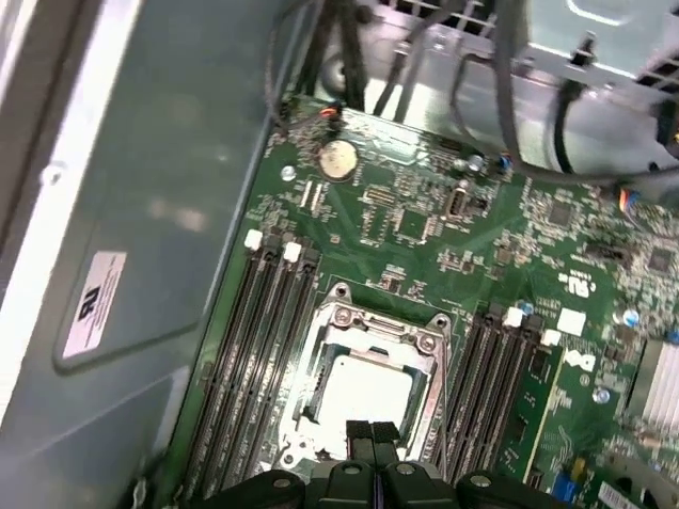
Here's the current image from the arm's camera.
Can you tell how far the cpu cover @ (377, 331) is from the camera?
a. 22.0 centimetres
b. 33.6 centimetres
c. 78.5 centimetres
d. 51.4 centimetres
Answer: a
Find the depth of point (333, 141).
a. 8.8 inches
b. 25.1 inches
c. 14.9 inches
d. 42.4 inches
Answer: a
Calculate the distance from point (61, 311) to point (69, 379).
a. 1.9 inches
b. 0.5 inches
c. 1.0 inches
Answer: c
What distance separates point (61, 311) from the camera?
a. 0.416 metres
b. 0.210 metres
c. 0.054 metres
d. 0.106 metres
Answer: d
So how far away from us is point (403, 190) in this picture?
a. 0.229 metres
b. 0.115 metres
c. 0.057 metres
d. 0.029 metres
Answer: a
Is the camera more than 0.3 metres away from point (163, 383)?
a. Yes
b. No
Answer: b
